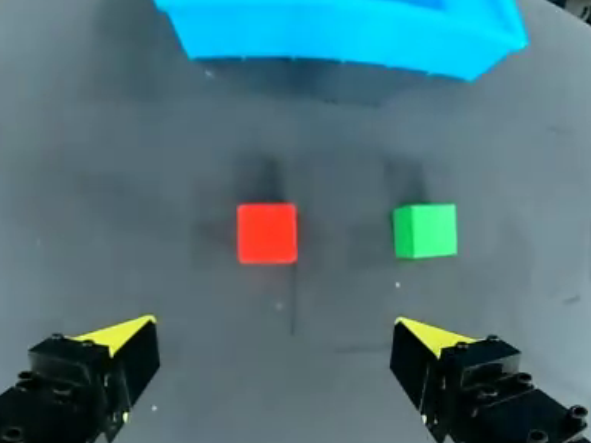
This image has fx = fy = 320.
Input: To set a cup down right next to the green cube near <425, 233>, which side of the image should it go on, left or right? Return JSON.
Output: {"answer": "right"}
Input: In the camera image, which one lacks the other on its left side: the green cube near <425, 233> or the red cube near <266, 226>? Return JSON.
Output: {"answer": "the red cube"}
